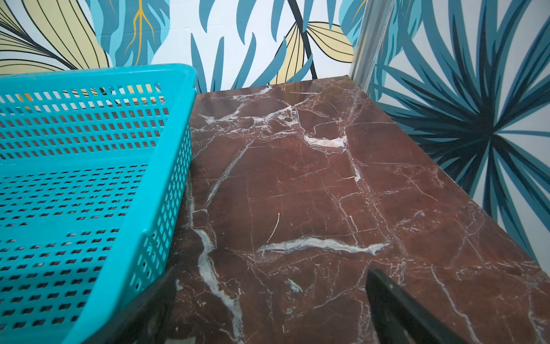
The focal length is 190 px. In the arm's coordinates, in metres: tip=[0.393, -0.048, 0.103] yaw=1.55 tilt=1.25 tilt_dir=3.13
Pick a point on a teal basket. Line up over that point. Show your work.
Teal basket: pixel (96, 136)
Where the gripper would land: (273, 319)
Error right in the image ≈ -0.238 m
Error up in the image ≈ 0.178 m
Image right, in the arm's axes = (cos(yaw), sin(yaw)) = (cos(1.55), sin(1.55)) = (0.021, 1.000)
Image up, in the arm's axes = (-sin(yaw), cos(yaw)) = (-1.000, 0.021)
Move = error right × image right + error up × image up = -0.238 × (0.021, 1.000) + 0.178 × (-1.000, 0.021) = (-0.183, -0.234) m
Target = tip + move = (0.393, -0.048) + (-0.183, -0.234) = (0.210, -0.282) m
Distance to move = √((-0.183)² + (-0.234)²) = 0.297 m
Lined up already (within 0.02 m)? 0.297 ≥ 0.02, so no
